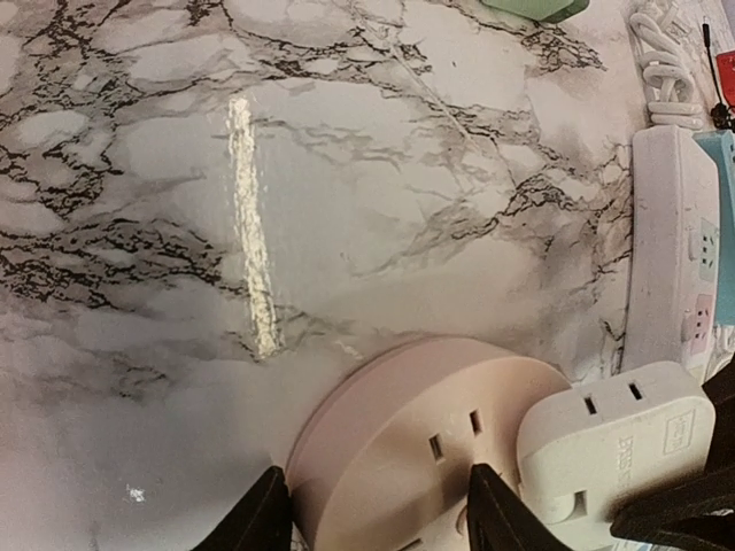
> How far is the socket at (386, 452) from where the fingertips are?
1.9 cm from the fingertips.
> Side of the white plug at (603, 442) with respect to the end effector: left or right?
Right, I think.
